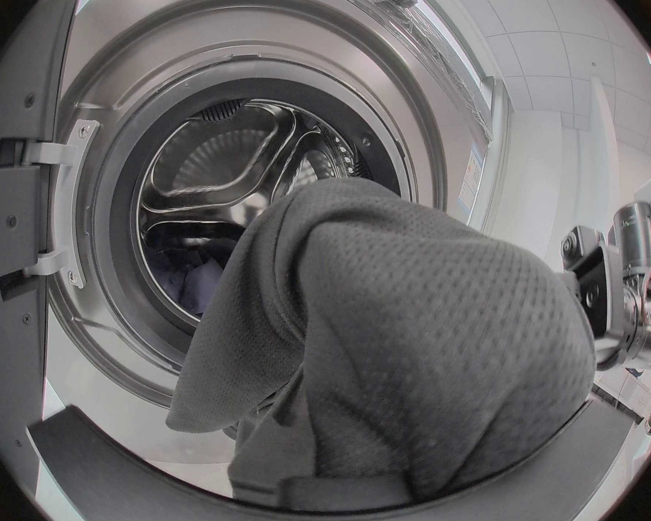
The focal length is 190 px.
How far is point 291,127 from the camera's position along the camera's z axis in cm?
37.0

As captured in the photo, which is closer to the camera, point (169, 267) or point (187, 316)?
point (187, 316)

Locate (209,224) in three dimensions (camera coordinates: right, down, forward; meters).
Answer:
(-0.247, -0.076, 0.362)

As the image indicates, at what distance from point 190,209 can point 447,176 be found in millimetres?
461

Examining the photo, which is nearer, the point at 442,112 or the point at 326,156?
the point at 442,112

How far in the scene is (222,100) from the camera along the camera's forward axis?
11.8cm

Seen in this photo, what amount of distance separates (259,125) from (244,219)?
0.692 feet

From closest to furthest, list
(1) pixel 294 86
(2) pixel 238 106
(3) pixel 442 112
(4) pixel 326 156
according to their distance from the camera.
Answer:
1. (1) pixel 294 86
2. (2) pixel 238 106
3. (3) pixel 442 112
4. (4) pixel 326 156

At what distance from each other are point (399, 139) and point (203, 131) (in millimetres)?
376

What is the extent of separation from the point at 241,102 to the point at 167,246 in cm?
34.9

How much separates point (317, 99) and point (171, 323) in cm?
27.5

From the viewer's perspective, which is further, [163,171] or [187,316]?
[163,171]

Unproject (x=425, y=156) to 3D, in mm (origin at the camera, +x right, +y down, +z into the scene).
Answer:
(121, -127, 195)

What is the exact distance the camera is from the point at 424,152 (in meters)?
0.193

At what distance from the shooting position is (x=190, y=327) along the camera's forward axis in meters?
0.194

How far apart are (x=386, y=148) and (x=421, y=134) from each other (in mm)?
70

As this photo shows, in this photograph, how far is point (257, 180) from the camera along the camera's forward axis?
365 mm

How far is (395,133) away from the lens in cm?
16.7

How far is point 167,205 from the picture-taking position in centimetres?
31.3

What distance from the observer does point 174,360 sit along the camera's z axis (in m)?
0.142

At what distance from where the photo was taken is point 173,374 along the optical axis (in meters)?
0.149

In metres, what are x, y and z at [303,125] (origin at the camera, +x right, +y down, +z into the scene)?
(-0.051, -0.311, 0.379)

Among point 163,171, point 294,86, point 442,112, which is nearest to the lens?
point 294,86
